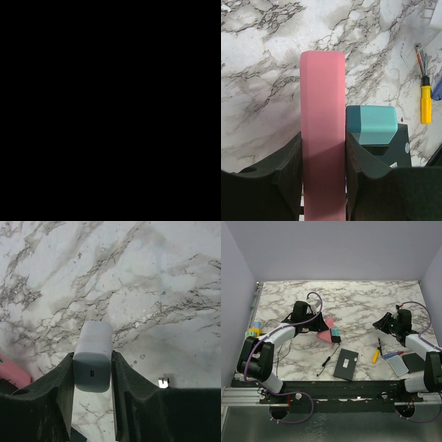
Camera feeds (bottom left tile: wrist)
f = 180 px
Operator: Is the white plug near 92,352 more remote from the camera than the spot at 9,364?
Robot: No.
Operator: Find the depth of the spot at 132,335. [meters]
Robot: 0.217 m.
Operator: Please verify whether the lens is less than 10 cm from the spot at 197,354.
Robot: No.
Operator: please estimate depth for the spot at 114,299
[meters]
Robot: 0.228 m.
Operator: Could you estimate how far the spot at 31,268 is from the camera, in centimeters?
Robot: 32.7 cm.
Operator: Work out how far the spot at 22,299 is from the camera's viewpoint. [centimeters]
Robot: 34.9 cm.
